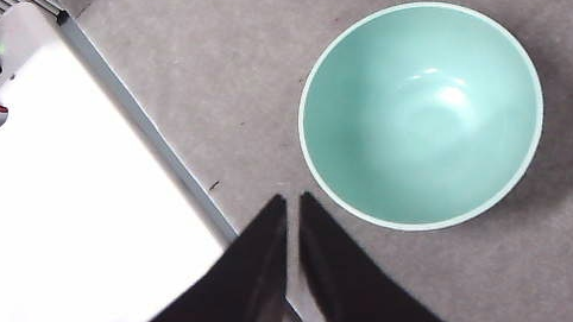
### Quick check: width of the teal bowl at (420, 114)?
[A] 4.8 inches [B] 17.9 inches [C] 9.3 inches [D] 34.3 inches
[A] 4.8 inches

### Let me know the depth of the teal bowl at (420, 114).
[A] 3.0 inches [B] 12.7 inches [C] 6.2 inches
[B] 12.7 inches

